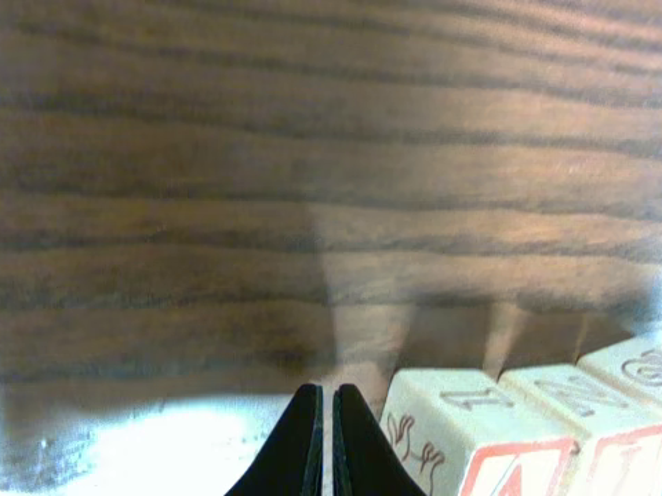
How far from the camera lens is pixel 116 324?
0.083 meters

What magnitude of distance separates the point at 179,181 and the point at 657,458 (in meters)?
0.132

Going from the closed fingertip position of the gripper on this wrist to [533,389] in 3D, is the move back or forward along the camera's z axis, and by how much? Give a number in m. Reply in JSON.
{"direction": "forward", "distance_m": 0.024}

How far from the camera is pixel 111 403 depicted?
0.086 meters

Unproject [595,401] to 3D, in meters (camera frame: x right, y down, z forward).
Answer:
(0.069, 0.040, 0.116)

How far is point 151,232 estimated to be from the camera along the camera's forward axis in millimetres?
81

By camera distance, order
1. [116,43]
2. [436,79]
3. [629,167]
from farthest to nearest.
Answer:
[629,167] > [436,79] > [116,43]

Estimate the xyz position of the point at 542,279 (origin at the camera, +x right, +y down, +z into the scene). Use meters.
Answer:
(0.059, 0.009, 0.126)

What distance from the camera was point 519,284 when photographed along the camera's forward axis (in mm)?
123

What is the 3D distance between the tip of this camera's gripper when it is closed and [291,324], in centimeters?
1.9

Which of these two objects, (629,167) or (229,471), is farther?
(629,167)

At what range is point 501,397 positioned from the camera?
0.107 metres

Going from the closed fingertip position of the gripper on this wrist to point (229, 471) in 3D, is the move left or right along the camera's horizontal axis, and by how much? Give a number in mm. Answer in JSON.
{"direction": "left", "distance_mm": 21}

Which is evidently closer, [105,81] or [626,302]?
[105,81]

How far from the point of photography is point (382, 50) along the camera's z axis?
0.090m

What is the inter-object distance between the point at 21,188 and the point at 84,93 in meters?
0.018

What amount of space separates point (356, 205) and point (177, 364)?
0.049 m

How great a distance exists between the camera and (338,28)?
8.5 centimetres

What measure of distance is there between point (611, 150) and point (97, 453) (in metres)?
0.147

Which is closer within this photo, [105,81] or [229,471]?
[105,81]

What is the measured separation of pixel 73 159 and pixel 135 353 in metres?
0.038

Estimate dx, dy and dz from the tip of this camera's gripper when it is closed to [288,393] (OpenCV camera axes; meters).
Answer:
(-0.007, -0.001, 0.007)

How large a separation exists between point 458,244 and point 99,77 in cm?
8.4

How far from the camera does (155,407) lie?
0.295 feet

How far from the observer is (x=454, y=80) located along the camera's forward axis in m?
0.098

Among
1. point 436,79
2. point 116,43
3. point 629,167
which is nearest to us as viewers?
point 116,43

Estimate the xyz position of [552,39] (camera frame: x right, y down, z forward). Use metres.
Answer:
(0.053, -0.050, 0.106)
